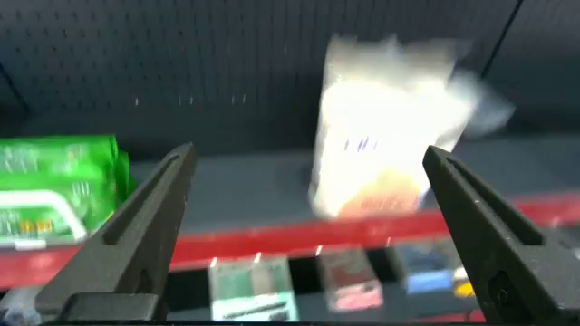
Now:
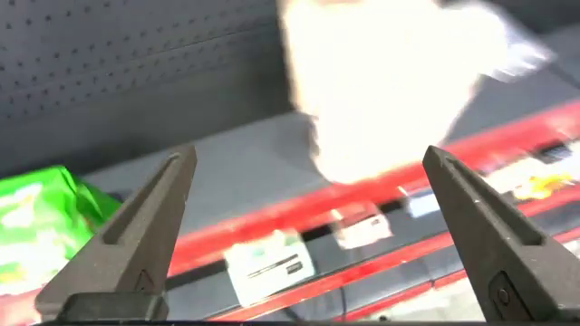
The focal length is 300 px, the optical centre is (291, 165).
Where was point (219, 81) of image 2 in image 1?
[254, 115]
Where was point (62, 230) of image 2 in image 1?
[94, 190]
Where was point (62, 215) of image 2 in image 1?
[102, 174]
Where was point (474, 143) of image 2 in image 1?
hidden
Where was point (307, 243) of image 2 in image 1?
[297, 295]
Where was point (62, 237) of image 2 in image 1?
[90, 198]
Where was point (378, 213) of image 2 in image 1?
[372, 277]
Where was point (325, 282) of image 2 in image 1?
out of view
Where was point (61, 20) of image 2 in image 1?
[140, 36]
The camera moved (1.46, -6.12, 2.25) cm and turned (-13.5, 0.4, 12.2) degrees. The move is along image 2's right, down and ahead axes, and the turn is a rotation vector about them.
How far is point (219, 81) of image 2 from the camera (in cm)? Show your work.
Same point in image 1: (254, 115)
Lens distortion: small
Corrected for the turn = (254, 115) rotated by (13.5, -0.4, -12.2) degrees = (231, 49)
Disparity in y = 49 − 81 = -32 px
Pixels from centre = 49 − 165 = -116 px
Depth = (focal length × move down − pixels from centre × move ahead) / disparity = (300 × (-6.12) − (-116) × 2.25) / (-32) = (-1836 − (-261)) / (-32) = -1575 / (-32) = 49.2 cm
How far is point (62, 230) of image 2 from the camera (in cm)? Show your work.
Same point in image 1: (94, 190)
Lens distortion: small
Corrected for the turn = (94, 190) rotated by (13.5, -0.4, -12.2) degrees = (95, 161)
Disparity in y = 161 − 230 = -69 px
Pixels from centre = 161 − 165 = -4 px
Depth = (focal length × move down − pixels from centre × move ahead) / disparity = (300 × (-6.12) − (-4) × 2.25) / (-69) = (-1836 − (-9)) / (-69) = -1827 / (-69) = 26.5 cm
